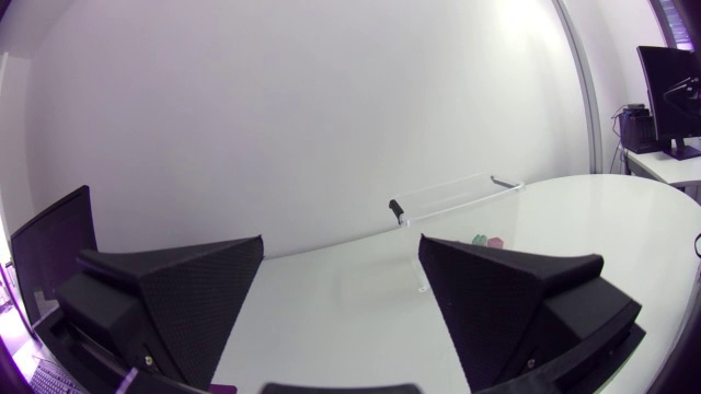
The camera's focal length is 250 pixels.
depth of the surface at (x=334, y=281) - 60 centimeters.
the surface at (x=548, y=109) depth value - 83 centimeters.
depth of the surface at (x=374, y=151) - 82 centimeters.
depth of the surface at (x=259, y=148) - 80 centimeters.
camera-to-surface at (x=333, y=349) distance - 37 centimeters.
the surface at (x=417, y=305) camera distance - 43 centimeters.
